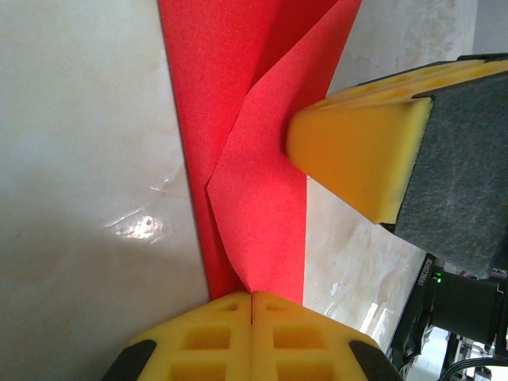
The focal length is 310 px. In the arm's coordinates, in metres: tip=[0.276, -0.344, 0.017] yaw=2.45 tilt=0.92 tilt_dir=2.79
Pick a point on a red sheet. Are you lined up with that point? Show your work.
Red sheet: at (251, 61)
Where the gripper would land if lowered vertically: (237, 301)
Error right in the image ≈ 0.001 m
Error up in the image ≈ 0.071 m
Image right, in the arm's axes = (cos(yaw), sin(yaw)) = (cos(2.45), sin(2.45)) = (-0.770, 0.638)
Image up, in the arm's axes = (-sin(yaw), cos(yaw)) = (-0.638, -0.770)
Move = error right · image right + error up · image up = 0.001 · (-0.770, 0.638) + 0.071 · (-0.638, -0.770) = (-0.046, -0.054) m
Goal = tip + move = (0.276, -0.344) + (-0.046, -0.054) = (0.230, -0.398) m
Distance to move = √((-0.046)² + (-0.054)²) = 0.071 m
Lined up (within 0.02 m)? 0.071 ≥ 0.02, so no
